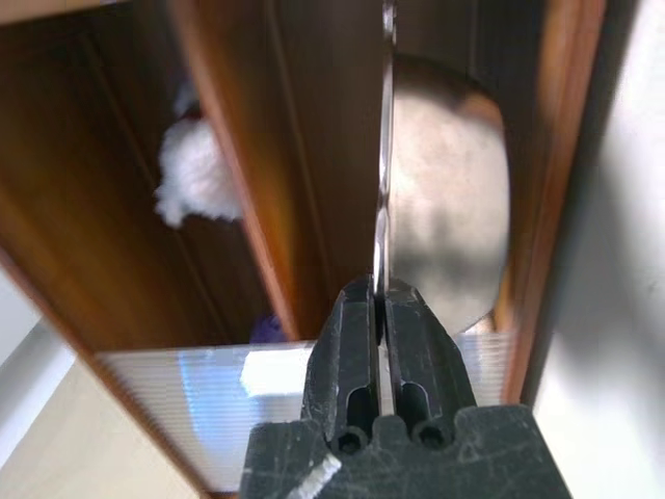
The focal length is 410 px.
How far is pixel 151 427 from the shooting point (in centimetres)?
43.4

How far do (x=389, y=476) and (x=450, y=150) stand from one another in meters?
0.11

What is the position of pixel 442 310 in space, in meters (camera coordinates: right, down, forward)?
(0.039, 0.020, 0.139)

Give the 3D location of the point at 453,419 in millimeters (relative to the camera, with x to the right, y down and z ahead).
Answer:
(20, 28, 66)

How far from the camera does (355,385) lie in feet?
0.24

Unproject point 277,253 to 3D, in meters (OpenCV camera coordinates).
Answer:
(-0.038, 0.001, 0.306)

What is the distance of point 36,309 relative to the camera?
12.61 inches

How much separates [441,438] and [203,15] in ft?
0.71

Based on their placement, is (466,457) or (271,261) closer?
(466,457)

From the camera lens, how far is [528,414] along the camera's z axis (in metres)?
0.06

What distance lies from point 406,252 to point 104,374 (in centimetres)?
36.2

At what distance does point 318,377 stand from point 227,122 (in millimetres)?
180

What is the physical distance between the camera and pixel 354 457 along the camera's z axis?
6.0 cm

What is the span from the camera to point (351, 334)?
0.276ft

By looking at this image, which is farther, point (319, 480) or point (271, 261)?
point (271, 261)

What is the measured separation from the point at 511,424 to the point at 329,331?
0.129ft

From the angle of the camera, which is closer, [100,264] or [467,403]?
[467,403]

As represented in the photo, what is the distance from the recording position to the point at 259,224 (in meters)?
0.27

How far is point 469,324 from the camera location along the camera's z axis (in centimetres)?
14.7

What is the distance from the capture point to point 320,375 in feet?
0.26
